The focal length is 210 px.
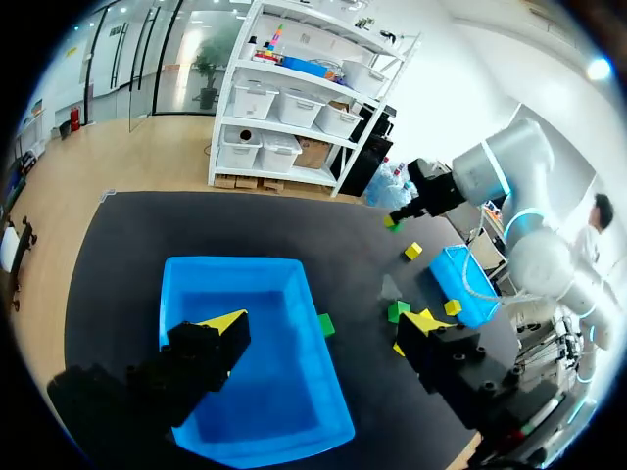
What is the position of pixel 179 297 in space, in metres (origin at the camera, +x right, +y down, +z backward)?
(-0.186, 0.075, -0.214)

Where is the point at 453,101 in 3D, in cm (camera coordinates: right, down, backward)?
(170.6, -180.9, -184.3)

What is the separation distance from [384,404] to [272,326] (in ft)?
0.69

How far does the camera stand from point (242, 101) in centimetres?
102.4

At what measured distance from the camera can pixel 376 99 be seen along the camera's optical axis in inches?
50.21

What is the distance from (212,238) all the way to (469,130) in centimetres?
348.1

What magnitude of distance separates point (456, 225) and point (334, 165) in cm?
223.4

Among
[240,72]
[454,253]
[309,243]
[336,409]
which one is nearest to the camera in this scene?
[336,409]

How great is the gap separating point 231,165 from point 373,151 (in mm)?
1200

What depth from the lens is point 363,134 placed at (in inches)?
58.28

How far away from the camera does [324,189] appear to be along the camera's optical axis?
6.330 ft

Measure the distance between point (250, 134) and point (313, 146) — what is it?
0.57 metres

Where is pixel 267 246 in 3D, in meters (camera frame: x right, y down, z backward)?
(-0.094, 0.012, -0.346)

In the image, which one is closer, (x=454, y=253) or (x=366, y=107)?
(x=454, y=253)

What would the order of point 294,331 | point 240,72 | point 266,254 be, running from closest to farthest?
point 294,331
point 266,254
point 240,72

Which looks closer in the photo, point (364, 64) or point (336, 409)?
point (336, 409)

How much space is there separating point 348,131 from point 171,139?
70.91 inches

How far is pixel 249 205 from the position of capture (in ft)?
1.29

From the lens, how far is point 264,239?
35.3cm

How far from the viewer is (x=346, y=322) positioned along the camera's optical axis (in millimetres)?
306

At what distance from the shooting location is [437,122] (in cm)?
208.1

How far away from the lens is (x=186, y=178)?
1324mm
